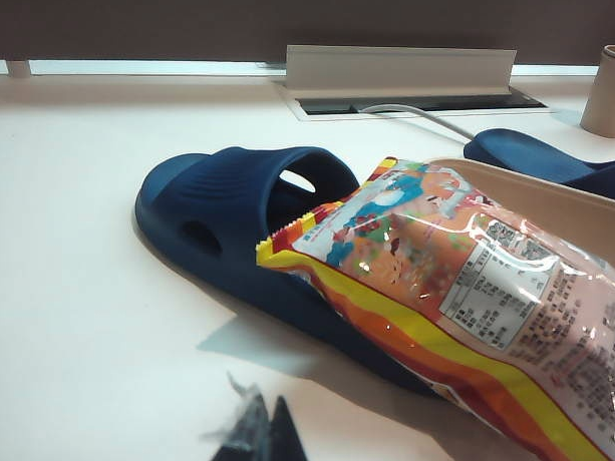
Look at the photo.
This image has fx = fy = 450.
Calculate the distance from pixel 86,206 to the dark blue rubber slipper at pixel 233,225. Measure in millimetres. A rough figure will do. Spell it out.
One hundred fifty-three millimetres
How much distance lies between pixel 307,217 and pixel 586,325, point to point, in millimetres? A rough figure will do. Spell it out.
One hundred twenty-nine millimetres
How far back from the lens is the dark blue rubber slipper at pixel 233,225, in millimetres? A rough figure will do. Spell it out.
Two hundred sixty-seven millimetres
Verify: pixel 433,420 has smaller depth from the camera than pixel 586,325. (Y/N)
N
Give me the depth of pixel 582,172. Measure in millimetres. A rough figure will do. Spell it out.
Four hundred twenty-four millimetres
